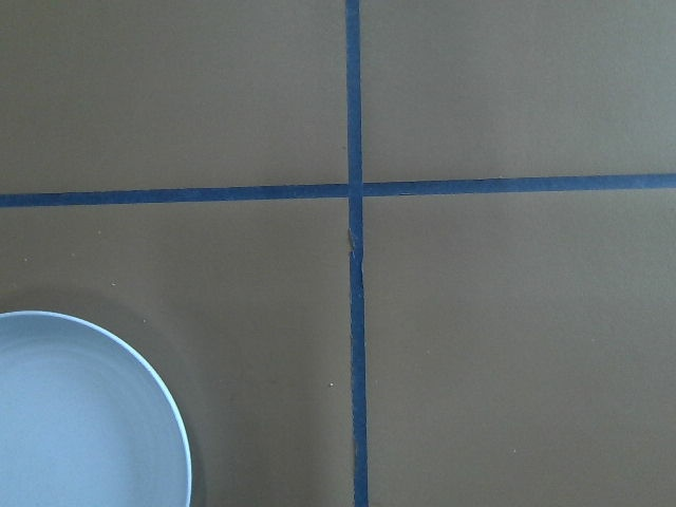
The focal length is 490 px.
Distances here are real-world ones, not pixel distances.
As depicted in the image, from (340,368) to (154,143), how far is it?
0.712 feet

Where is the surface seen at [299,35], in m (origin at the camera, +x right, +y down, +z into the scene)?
(-0.030, -0.161, 0.363)

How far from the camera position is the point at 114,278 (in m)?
0.366

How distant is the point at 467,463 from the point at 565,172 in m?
0.220

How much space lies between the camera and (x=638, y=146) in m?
0.348

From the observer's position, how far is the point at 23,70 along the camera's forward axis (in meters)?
0.373

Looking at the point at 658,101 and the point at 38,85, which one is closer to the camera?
the point at 658,101

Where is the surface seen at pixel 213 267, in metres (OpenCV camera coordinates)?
(-0.093, 0.012, 0.362)

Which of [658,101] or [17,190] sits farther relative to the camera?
[17,190]

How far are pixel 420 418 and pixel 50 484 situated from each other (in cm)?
27.7

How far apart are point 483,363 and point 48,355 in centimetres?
31.8

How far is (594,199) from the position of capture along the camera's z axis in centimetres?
34.9

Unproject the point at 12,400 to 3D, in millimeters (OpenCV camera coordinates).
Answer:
(-243, 111, 361)

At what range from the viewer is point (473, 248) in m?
0.352

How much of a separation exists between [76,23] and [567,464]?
0.487m

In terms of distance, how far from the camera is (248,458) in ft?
1.171

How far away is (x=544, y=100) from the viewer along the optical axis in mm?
352

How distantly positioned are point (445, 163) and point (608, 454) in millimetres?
237

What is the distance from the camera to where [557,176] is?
351mm

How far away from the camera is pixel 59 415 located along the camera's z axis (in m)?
0.360
